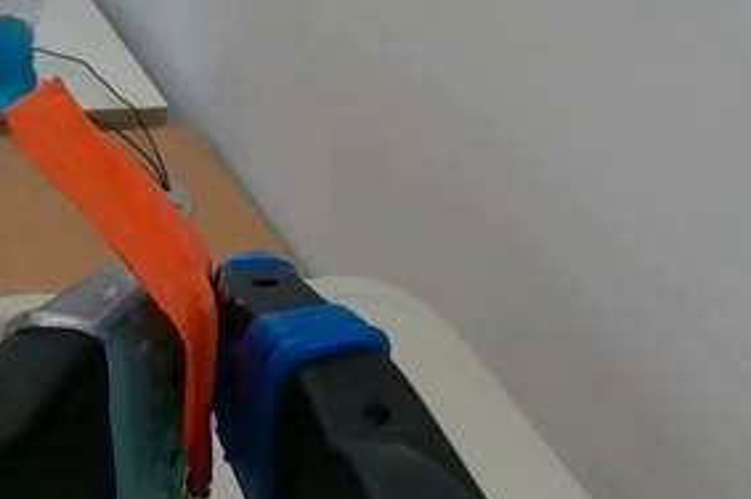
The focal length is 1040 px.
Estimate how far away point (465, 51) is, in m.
0.772
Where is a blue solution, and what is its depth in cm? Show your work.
Pixel: (3, 70)
Opposite edges: (1, 17), (1, 110)
Size in the image = 110 − 17 = 93 px
Actual size ≈ 8.9 cm
Distance = focal length × actual size ÷ size in the image = 1040 × 8.9 ÷ 93 = 99.5 cm
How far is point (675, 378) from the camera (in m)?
0.657
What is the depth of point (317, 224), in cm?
95.8
